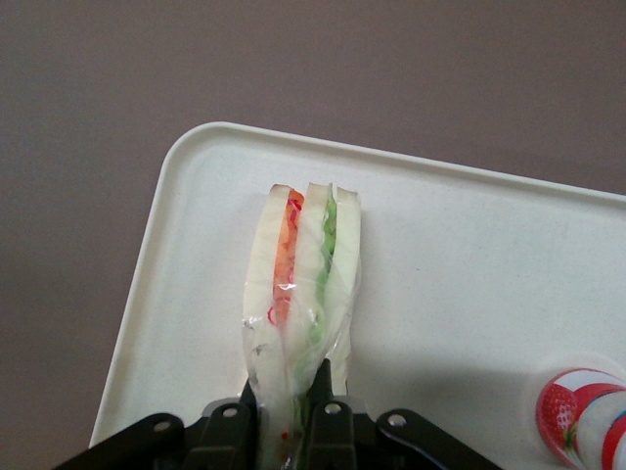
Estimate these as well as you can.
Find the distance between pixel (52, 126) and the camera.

9.6 in

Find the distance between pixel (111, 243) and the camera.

9.2 in

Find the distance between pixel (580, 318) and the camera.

8.1 in

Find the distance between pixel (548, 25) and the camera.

8.9 in

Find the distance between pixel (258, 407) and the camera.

5.0 in

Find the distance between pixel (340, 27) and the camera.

9.3 in

